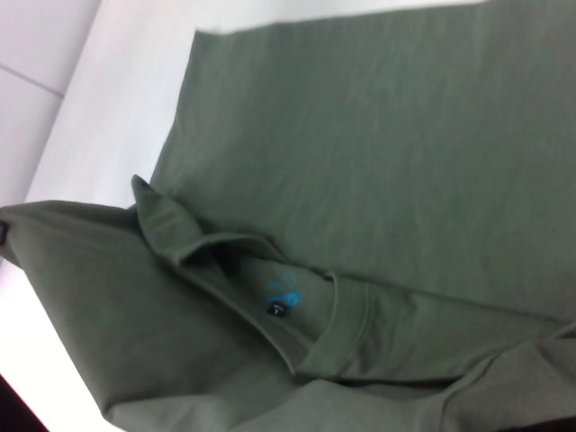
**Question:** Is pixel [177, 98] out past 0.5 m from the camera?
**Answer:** yes

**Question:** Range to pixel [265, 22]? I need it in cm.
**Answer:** 57.4

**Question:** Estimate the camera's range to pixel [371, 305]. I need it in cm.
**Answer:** 38.6

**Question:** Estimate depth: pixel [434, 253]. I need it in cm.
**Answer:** 36.8

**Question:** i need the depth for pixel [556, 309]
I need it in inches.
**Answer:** 12.1

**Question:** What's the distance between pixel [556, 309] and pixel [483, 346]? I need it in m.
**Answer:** 0.047

